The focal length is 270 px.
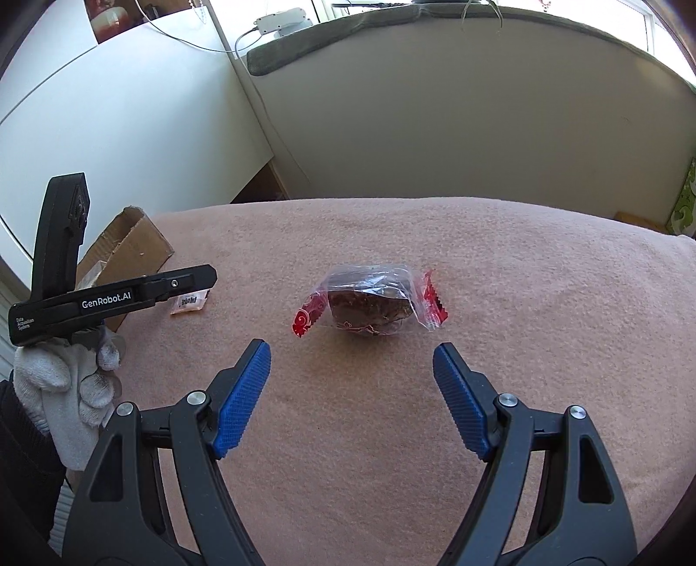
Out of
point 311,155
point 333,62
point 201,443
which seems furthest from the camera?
point 311,155

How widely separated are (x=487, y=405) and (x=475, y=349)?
0.064m

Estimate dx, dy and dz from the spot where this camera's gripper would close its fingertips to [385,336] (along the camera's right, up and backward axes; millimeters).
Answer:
(19, 2, -19)

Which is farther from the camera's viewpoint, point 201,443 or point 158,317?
point 158,317

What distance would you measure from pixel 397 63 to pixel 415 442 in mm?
563

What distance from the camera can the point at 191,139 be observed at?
1.484ft

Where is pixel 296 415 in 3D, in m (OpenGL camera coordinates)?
(-0.030, -0.077, -0.132)

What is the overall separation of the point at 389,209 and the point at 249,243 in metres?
0.130

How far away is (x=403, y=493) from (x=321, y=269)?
0.153 meters

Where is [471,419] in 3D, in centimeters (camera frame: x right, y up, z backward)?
(3.8, -4.5, -6.9)

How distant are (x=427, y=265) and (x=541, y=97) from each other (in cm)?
47.7

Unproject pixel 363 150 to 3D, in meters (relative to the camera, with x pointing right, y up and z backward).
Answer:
(0.031, 0.286, -0.571)

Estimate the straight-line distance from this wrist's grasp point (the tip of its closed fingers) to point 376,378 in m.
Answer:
0.024

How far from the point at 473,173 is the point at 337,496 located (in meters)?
0.596

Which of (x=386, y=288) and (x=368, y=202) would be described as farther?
(x=368, y=202)

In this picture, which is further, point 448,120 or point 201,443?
point 448,120

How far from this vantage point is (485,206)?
0.185 metres

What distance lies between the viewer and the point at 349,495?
0.098 metres

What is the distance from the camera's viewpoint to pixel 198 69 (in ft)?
1.303

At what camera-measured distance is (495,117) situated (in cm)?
39.8

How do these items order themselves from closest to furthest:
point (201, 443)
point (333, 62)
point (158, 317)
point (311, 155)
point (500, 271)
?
1. point (201, 443)
2. point (500, 271)
3. point (158, 317)
4. point (333, 62)
5. point (311, 155)

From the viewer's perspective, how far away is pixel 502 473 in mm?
42

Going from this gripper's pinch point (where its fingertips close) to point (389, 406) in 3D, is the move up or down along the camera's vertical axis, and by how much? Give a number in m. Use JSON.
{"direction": "down", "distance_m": 0.030}

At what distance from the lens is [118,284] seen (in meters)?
0.112

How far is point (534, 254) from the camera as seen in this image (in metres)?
0.147

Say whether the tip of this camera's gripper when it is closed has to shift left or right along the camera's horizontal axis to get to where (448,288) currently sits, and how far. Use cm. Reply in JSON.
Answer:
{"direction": "right", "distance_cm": 5.9}

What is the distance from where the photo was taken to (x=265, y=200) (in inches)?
30.50
